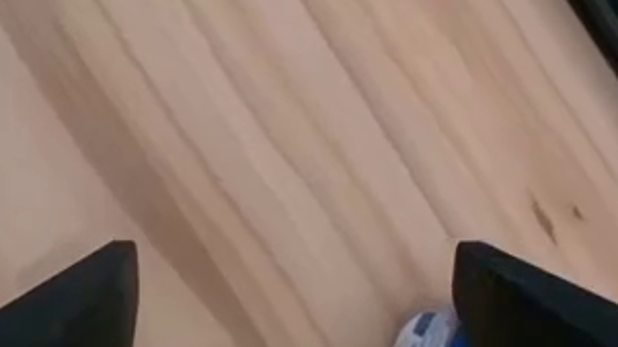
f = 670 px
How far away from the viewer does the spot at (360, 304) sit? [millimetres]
About 371 mm.
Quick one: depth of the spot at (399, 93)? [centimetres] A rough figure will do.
About 38 cm.
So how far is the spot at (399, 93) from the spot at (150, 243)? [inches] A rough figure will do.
About 6 in.
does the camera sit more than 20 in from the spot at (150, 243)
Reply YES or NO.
NO.
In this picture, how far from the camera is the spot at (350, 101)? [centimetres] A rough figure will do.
About 37 cm.
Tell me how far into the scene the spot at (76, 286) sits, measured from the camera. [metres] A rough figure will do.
About 0.09 m.
